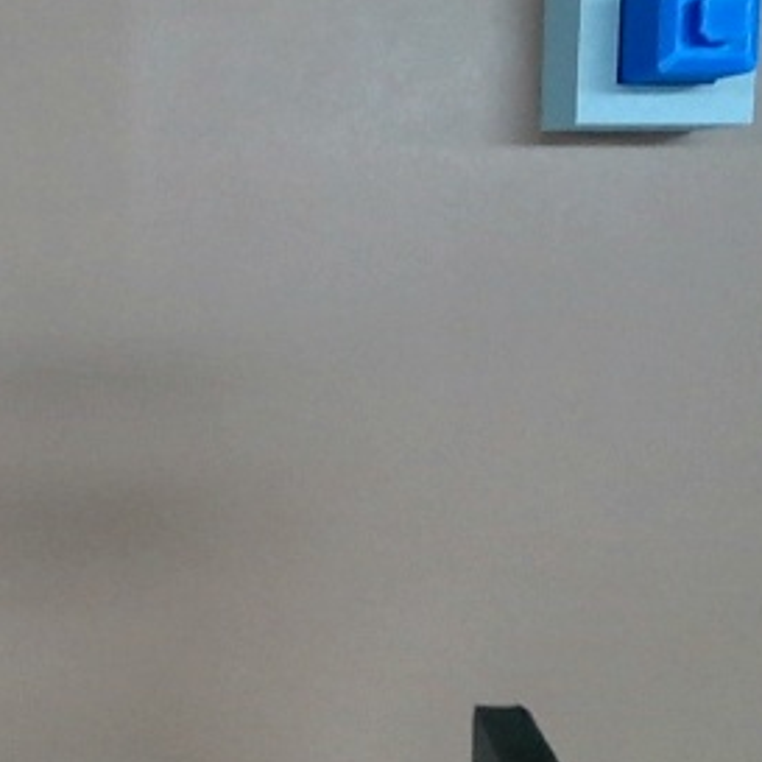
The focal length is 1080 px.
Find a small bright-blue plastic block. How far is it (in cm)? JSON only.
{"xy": [688, 26], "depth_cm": 50.4}
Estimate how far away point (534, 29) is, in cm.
62.3
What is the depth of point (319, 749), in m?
0.68
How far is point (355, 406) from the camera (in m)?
0.65
